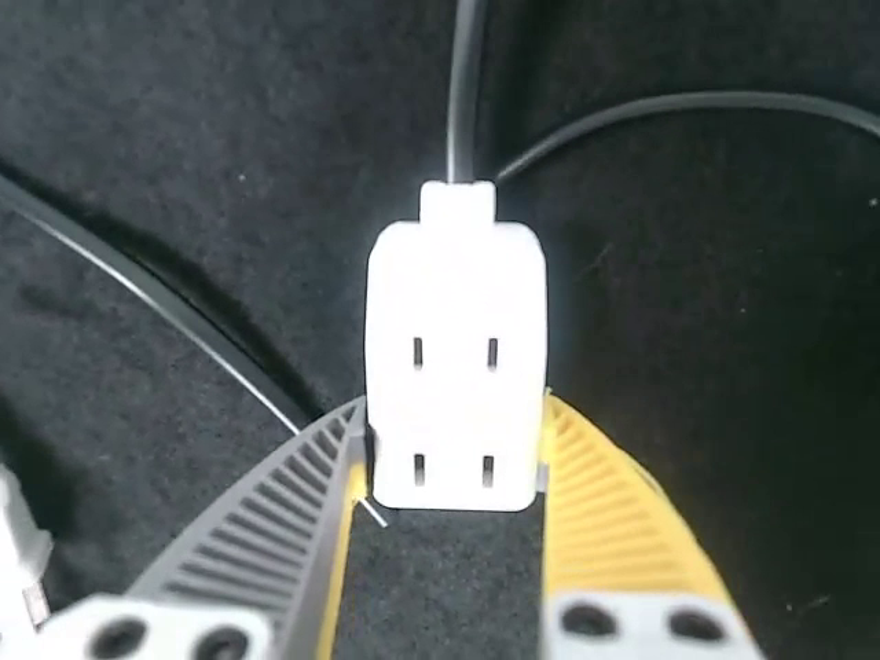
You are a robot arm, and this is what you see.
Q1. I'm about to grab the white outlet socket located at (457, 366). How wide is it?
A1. The white outlet socket located at (457, 366): about 2.9 cm.

